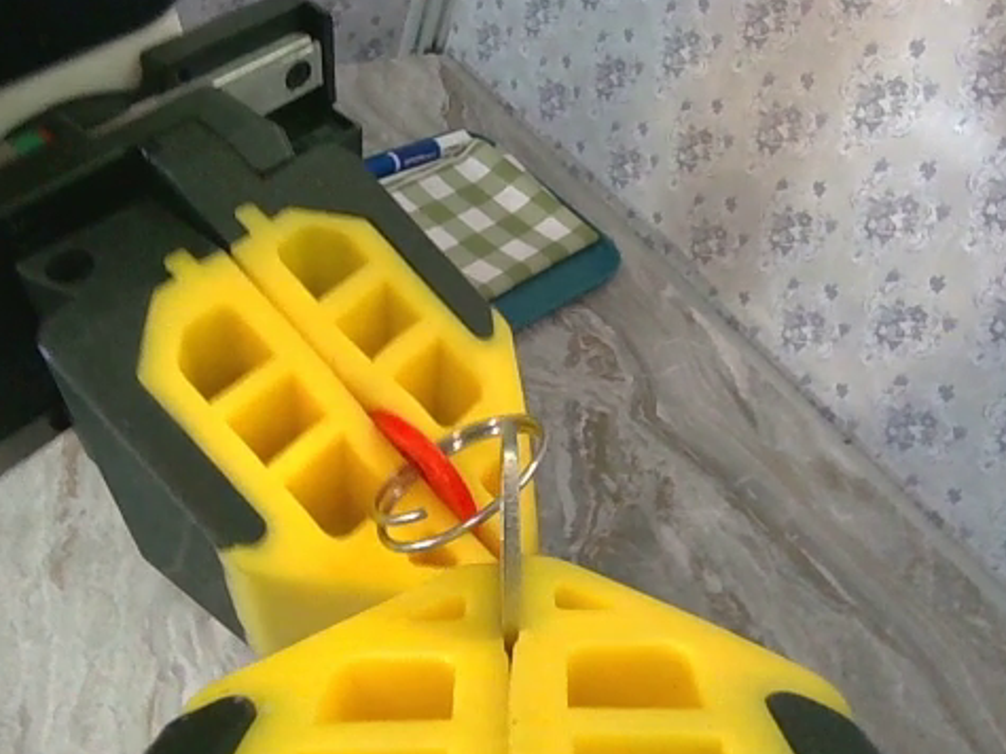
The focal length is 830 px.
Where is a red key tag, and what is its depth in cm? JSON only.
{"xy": [407, 439], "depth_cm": 10.9}
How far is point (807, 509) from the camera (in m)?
0.619
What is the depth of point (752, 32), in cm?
68.0
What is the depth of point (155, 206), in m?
0.119
